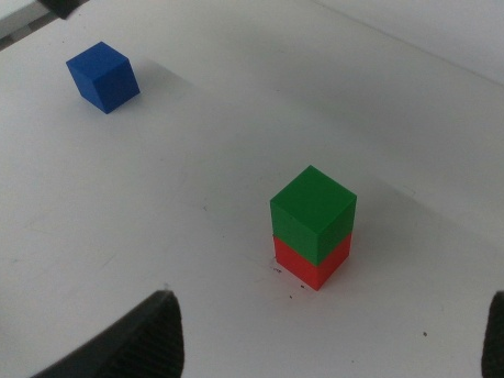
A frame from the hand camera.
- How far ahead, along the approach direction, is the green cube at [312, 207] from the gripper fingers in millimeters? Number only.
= 261
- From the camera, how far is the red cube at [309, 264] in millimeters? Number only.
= 426
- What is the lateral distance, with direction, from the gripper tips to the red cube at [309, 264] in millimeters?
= left 3
